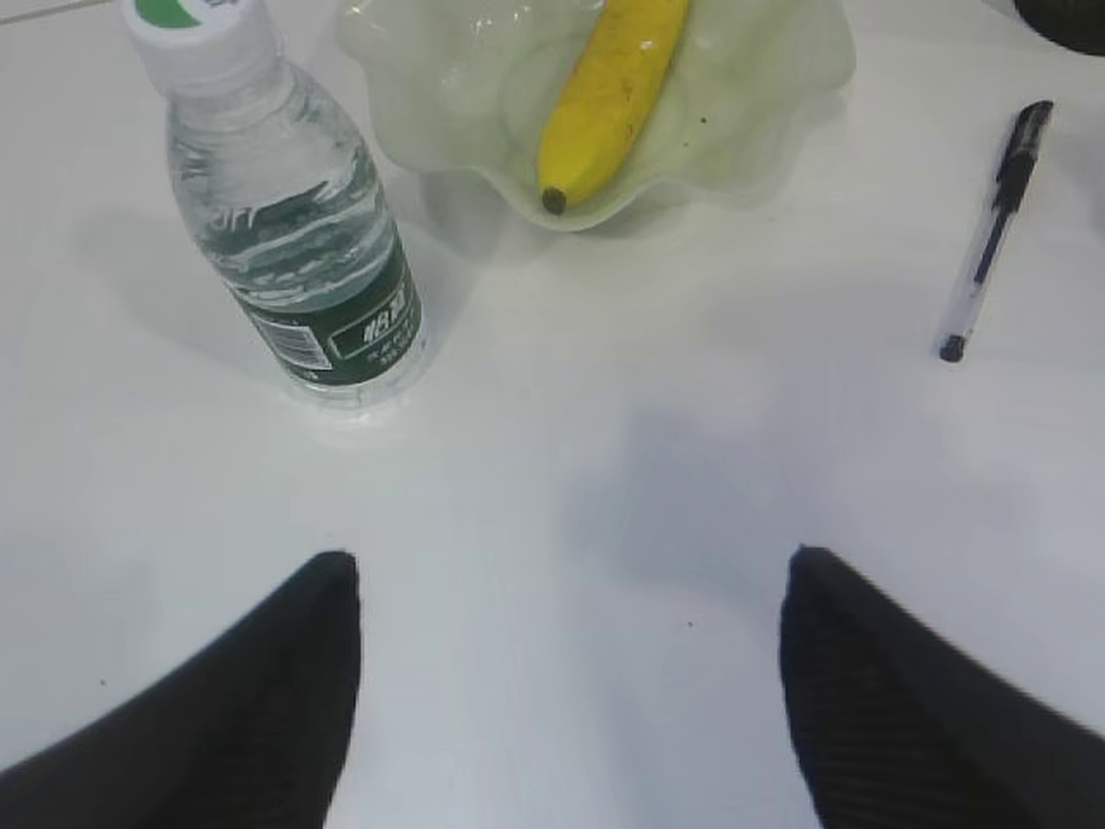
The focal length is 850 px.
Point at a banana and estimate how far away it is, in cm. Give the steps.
Location: (608, 95)
Edge pixels: (568, 81), (647, 120)
Size in pixels = √((647 − 568)² + (120 − 81)²) = 88 px
Actual size ≈ 3.9 cm
Distance = focal length × actual size ÷ size in pixels = 850 × 3.9 ÷ 88 = 37.7 cm
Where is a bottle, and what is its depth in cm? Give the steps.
Location: (278, 190)
Edge pixels: (186, 224), (370, 159)
Size in pixels = √((370 − 186)² + (224 − 159)²) = 195 px
Actual size ≈ 5.6 cm
Distance = focal length × actual size ÷ size in pixels = 850 × 5.6 ÷ 195 = 24.4 cm
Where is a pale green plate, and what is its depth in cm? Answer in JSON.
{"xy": [467, 73], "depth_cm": 41.7}
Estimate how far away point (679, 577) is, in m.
0.31
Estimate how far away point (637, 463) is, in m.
0.33
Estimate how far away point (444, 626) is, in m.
0.30
